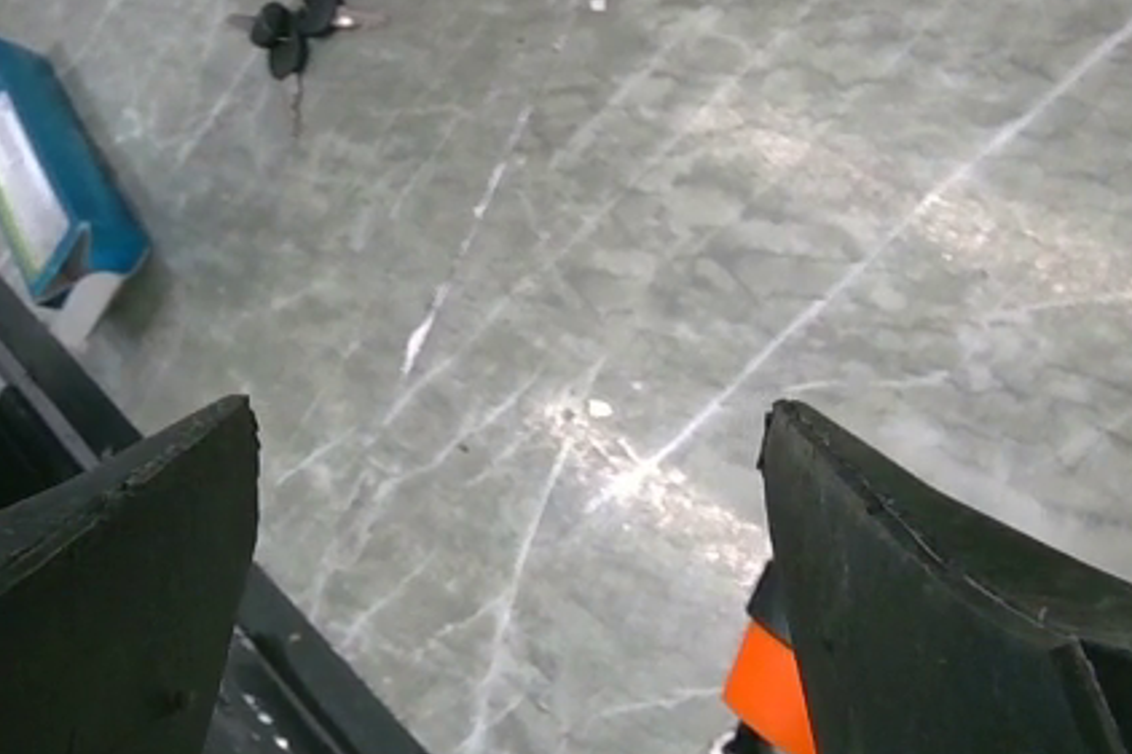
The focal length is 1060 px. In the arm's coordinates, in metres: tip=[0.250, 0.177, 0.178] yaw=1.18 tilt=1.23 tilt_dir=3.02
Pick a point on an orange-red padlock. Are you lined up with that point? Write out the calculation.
Orange-red padlock: pixel (765, 693)
Where the gripper would land, going straight down: (923, 492)
Gap right in the picture ~ -0.038 m
Gap up in the picture ~ -0.050 m
Picture right, in the arm's axes = (cos(yaw), sin(yaw)) = (cos(1.18), sin(1.18)) = (0.381, 0.925)
Picture up, in the arm's axes = (-sin(yaw), cos(yaw)) = (-0.925, 0.381)
Move = gap right * picture right + gap up * picture up = -0.038 * (0.381, 0.925) + (-0.050) * (-0.925, 0.381) = (0.032, -0.054) m
Target = tip + move = (0.250, 0.177) + (0.032, -0.054) = (0.282, 0.123) m
Length of the move = sqrt(0.032**2 + (-0.054)**2) = 0.063 m
Lined up (within 0.02 m)? 0.063 >= 0.02, so no
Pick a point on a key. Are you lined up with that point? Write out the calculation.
Key: pixel (317, 17)
Where the gripper would land, going straight down: (923, 492)
Gap right in the picture ~ -0.240 m
Gap up in the picture ~ 0.215 m
Picture right, in the arm's axes = (cos(yaw), sin(yaw)) = (cos(1.18), sin(1.18)) = (0.381, 0.925)
Picture up, in the arm's axes = (-sin(yaw), cos(yaw)) = (-0.925, 0.381)
Move = gap right * picture right + gap up * picture up = -0.240 * (0.381, 0.925) + 0.215 * (-0.925, 0.381) = (-0.290, -0.140) m
Target = tip + move = (0.250, 0.177) + (-0.290, -0.140) = (-0.040, 0.037) m
Length of the move = sqrt((-0.290)**2 + (-0.140)**2) = 0.322 m
Lined up (within 0.02 m)? 0.322 >= 0.02, so no
